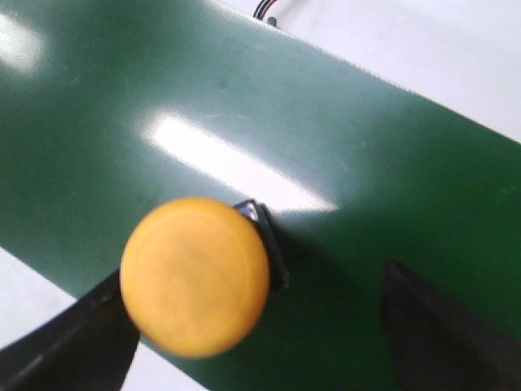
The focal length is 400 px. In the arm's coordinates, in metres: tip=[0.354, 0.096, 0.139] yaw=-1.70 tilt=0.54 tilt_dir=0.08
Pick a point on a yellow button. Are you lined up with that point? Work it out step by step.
Yellow button: at (195, 274)
Spot straight below the gripper: (268, 296)
Gap right in the picture ≈ -0.010 m
Gap up in the picture ≈ 0.008 m
Picture right, in the arm's axes = (cos(yaw), sin(yaw)) = (cos(-1.70), sin(-1.70)) = (-0.129, -0.992)
Picture up, in the arm's axes = (-sin(yaw), cos(yaw)) = (0.992, -0.129)
Move = gap right × picture right + gap up × picture up = -0.010 × (-0.129, -0.992) + 0.008 × (0.992, -0.129) = (0.009, 0.009) m
Target = tip + move = (0.354, 0.096) + (0.009, 0.009) = (0.363, 0.105) m
Length of the move = √(0.009² + 0.009²) = 0.013 m
Lined up (within 0.02 m)? 0.013 < 0.02, so yes
